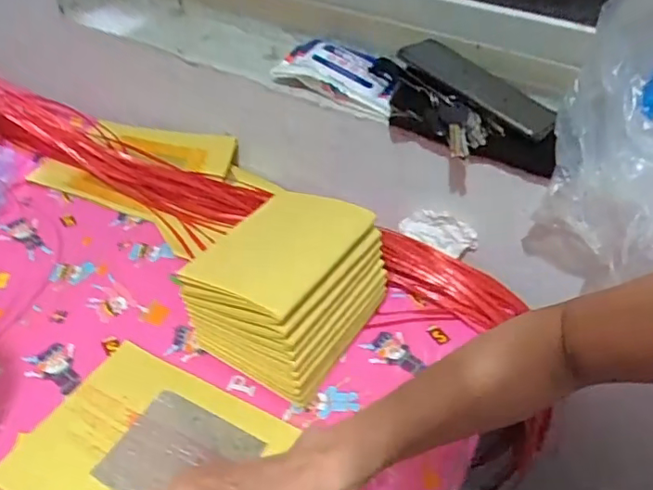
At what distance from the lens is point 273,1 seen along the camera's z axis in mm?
764

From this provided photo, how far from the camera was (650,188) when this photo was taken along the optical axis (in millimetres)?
489

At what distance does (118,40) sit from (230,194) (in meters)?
0.308

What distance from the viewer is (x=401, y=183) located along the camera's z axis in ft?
2.059

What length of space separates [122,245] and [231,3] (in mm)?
401

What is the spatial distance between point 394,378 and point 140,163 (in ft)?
1.398

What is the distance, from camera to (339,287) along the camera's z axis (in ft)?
1.554

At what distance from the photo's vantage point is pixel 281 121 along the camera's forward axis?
66.4 centimetres

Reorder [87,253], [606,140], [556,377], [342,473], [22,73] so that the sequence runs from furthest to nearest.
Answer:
[22,73]
[87,253]
[606,140]
[556,377]
[342,473]

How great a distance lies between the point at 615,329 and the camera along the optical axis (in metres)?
0.357

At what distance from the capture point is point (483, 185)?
1.870 feet

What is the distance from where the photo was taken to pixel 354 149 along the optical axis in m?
0.645

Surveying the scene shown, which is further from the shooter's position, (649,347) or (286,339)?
(286,339)

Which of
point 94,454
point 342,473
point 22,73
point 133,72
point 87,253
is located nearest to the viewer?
point 342,473

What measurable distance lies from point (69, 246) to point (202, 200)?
0.162 meters

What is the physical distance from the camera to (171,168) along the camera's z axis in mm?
699

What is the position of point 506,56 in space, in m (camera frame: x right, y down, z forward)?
(0.192, -0.202, 0.611)

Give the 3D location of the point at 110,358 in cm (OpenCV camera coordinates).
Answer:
(-19.7, 10.4, 49.7)

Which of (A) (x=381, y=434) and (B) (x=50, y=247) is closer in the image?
(A) (x=381, y=434)

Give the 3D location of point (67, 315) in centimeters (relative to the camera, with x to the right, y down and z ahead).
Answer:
(-25.9, 7.0, 54.0)

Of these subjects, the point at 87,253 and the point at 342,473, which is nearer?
the point at 342,473

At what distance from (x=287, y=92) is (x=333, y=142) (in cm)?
8.2

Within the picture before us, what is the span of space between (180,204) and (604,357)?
0.486m
